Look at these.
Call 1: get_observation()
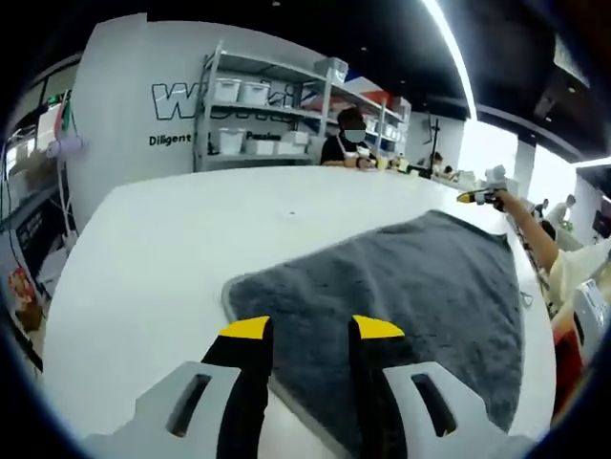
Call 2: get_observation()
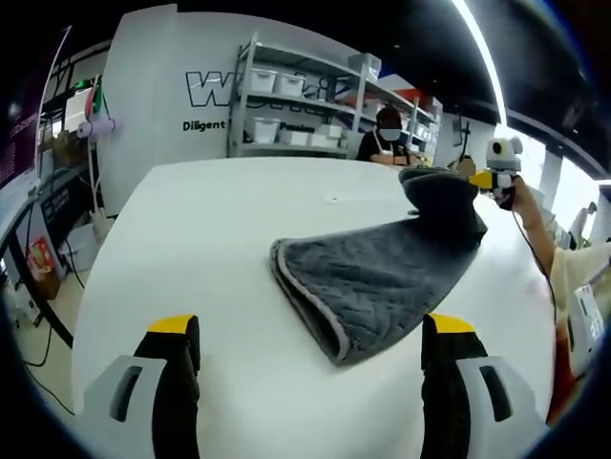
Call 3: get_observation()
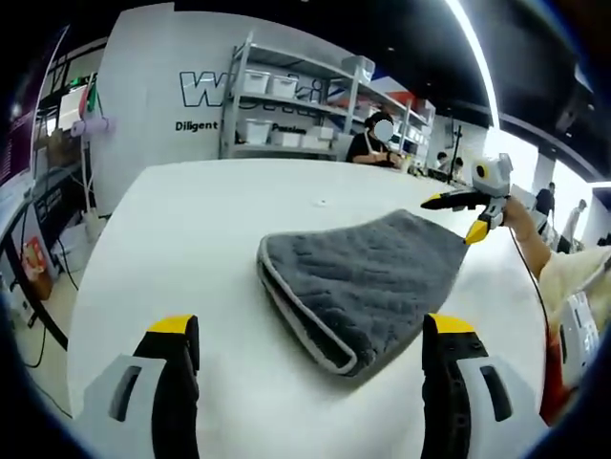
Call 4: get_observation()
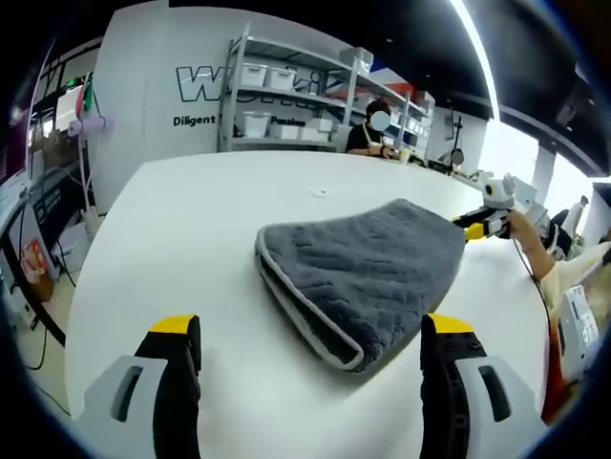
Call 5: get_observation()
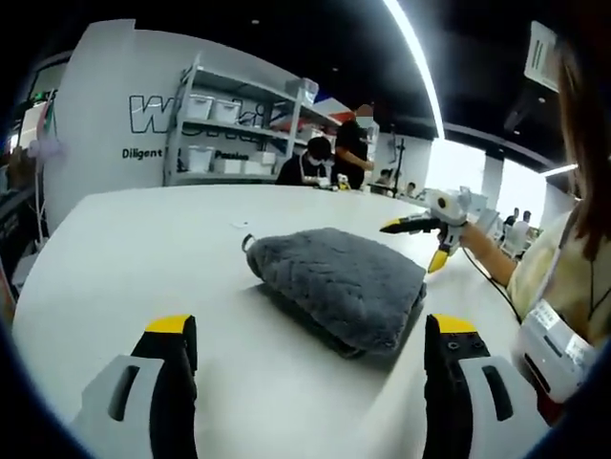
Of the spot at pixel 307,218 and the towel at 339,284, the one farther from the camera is the spot at pixel 307,218.
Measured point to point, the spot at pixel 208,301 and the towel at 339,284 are 13.8 centimeters apart.
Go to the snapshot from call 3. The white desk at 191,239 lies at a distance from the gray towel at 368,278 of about 24.6 centimeters.
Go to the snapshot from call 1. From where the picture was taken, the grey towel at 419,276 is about 25.8 centimeters away.
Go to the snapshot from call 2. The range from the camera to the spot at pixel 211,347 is 12.9 centimeters.
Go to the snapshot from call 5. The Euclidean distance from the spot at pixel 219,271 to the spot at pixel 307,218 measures 36.7 centimeters.
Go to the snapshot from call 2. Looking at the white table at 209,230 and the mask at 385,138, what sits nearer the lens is the white table.
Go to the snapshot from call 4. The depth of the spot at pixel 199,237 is 25.2 centimeters.
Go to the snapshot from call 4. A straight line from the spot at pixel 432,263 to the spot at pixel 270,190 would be 35.6 centimeters long.
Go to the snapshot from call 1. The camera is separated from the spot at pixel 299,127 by 292.9 centimeters.
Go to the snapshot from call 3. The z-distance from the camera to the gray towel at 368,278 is 20.0 centimeters.
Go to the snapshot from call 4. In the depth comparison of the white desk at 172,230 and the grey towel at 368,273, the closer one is the grey towel.
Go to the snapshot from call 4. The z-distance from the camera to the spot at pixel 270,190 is 44.3 centimeters.
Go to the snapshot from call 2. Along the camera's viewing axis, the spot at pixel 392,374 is 12.5 centimeters out.
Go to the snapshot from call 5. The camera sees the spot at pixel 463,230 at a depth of 33.2 centimeters.
